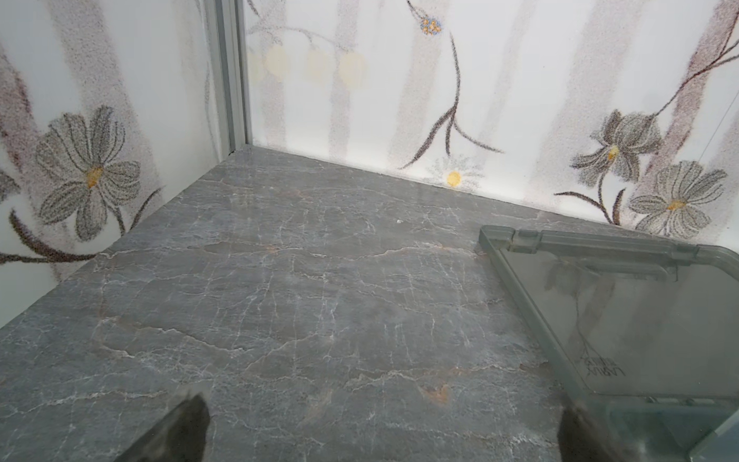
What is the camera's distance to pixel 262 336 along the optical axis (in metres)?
0.251

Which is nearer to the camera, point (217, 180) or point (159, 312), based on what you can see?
point (159, 312)

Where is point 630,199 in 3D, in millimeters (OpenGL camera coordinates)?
(346, 40, -454)

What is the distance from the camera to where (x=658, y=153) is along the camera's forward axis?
42.2cm

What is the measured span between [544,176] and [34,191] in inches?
20.80

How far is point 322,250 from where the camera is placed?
329 millimetres

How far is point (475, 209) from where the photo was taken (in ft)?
1.367

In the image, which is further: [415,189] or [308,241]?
[415,189]

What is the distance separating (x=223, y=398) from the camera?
0.216 metres

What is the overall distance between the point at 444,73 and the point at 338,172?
17.5cm

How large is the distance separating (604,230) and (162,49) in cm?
53.3

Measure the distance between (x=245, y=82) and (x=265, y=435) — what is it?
41.0 centimetres

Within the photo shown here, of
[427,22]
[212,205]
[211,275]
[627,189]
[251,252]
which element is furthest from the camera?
[627,189]

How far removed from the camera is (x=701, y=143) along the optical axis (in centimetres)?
40.6

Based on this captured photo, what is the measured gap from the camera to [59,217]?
1.002ft

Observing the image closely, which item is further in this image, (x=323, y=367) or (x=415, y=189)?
(x=415, y=189)

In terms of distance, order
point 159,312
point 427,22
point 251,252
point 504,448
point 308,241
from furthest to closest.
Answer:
1. point 427,22
2. point 308,241
3. point 251,252
4. point 159,312
5. point 504,448

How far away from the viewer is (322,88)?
0.465 metres

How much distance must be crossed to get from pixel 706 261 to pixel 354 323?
15.69 inches

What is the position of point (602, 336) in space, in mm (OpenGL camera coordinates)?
(188, -79, -282)

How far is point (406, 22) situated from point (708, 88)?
13.76 inches

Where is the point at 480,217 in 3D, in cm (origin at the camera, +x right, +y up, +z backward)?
(13.0, 1.6, -40.7)

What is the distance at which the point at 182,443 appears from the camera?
8.7 centimetres
